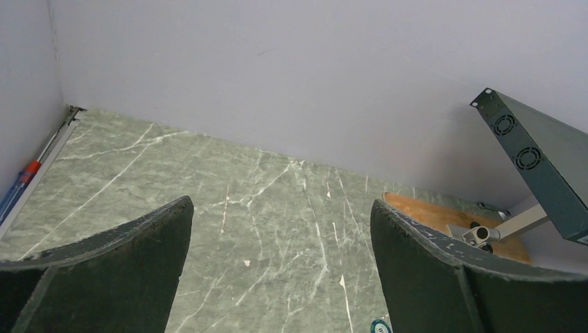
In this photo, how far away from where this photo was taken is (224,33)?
48.9 cm

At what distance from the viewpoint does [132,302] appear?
0.093m

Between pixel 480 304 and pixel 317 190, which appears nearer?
pixel 480 304

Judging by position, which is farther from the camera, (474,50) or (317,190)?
(317,190)

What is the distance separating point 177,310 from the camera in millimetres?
406

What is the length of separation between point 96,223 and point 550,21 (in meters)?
0.798

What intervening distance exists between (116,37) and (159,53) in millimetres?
65

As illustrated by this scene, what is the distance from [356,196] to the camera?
27.47 inches

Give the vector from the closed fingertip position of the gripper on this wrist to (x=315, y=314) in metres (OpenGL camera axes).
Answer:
(0.041, -0.217, -0.328)

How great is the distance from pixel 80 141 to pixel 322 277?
48.2 cm

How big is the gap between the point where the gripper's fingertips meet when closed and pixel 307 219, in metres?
0.458

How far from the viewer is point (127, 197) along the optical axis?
48.1 centimetres

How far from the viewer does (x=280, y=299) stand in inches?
18.60

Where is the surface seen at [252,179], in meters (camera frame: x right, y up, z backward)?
(-0.082, -0.022, -0.609)

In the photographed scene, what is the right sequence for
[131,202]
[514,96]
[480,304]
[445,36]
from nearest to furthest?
[480,304]
[131,202]
[445,36]
[514,96]

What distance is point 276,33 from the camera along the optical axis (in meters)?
0.494

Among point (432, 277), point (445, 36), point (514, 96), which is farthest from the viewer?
point (514, 96)

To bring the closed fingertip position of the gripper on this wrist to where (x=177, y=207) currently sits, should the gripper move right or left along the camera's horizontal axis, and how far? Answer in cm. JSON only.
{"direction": "left", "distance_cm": 4.3}

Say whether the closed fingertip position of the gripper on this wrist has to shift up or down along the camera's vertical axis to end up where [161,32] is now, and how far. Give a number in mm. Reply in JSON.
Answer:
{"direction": "up", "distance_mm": 236}

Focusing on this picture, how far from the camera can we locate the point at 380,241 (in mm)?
128

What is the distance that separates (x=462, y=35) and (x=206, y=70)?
452mm

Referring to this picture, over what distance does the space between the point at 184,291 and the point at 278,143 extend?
14.04 inches

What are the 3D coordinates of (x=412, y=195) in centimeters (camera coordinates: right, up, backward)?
(31.3, -7.2, -78.4)

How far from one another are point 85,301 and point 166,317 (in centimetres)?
5.6

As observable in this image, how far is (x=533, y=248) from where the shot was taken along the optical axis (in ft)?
2.752

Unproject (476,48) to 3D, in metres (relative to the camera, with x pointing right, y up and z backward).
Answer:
(0.327, 0.214, -0.528)

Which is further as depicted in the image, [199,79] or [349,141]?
[349,141]
